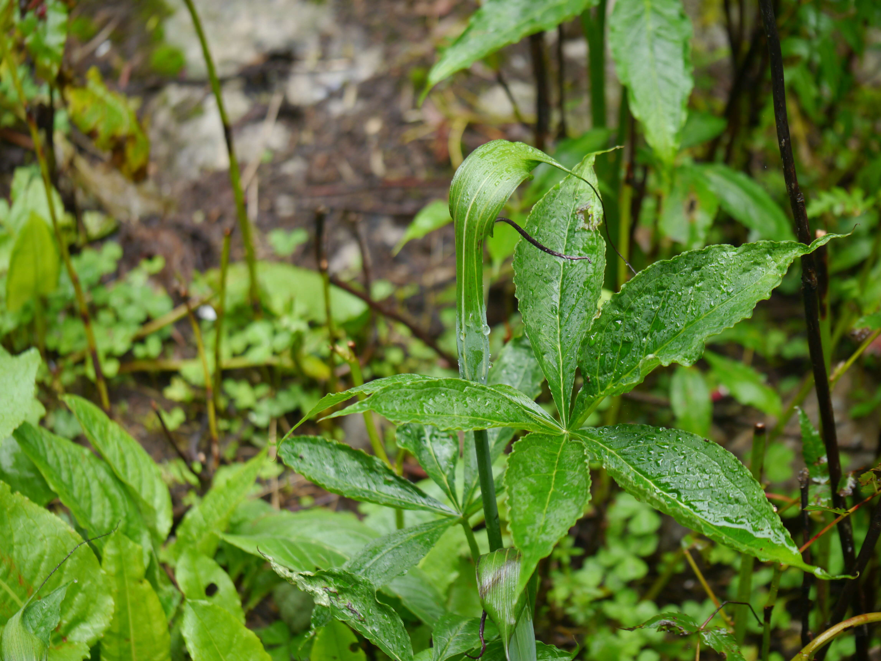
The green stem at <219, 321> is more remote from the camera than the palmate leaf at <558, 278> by 21.3 cm.
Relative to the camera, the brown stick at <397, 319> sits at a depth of 59.2 cm.
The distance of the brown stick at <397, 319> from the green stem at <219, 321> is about 12.6 cm.
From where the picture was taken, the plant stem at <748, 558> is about 40.0 cm away.
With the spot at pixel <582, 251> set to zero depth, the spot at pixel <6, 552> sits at 5.5 cm.
